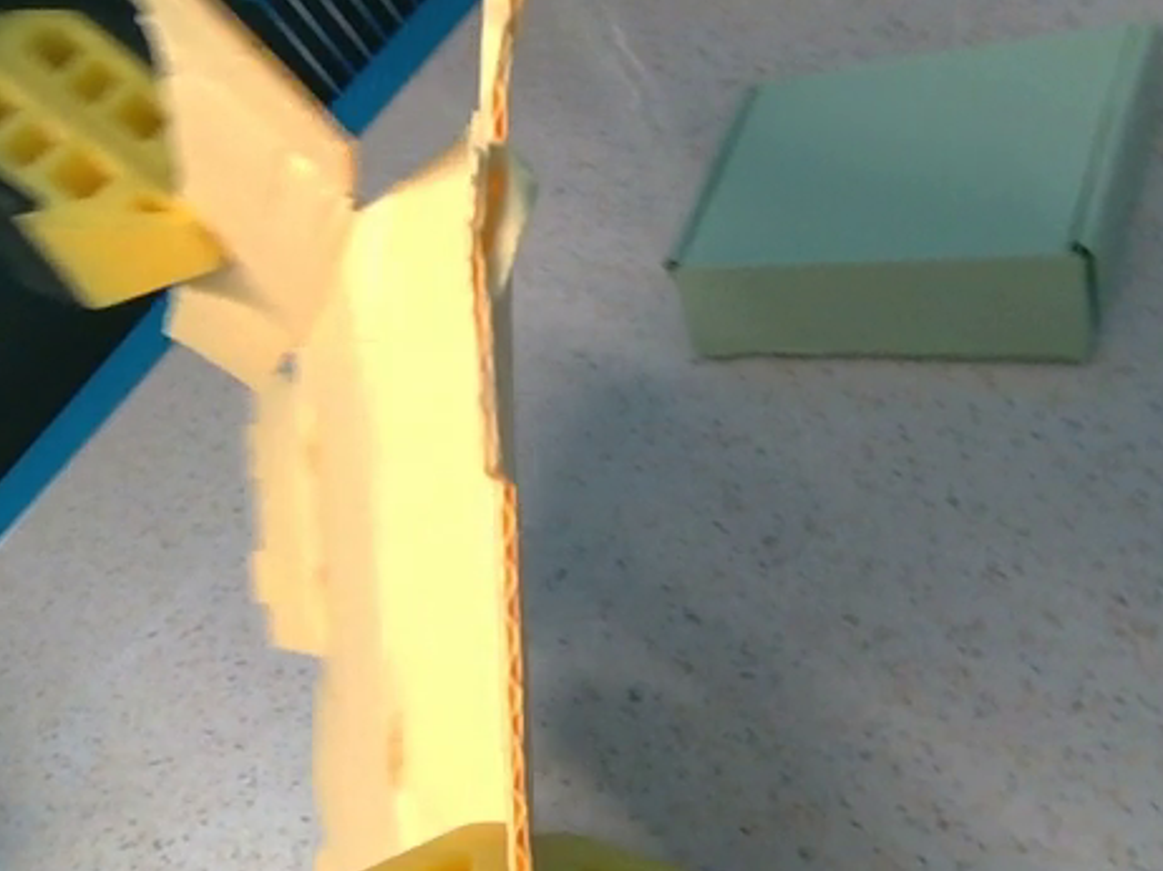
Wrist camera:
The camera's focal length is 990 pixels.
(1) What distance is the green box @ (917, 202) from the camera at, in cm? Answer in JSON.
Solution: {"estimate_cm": 34.1}
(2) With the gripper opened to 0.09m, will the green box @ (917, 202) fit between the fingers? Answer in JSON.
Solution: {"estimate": false}
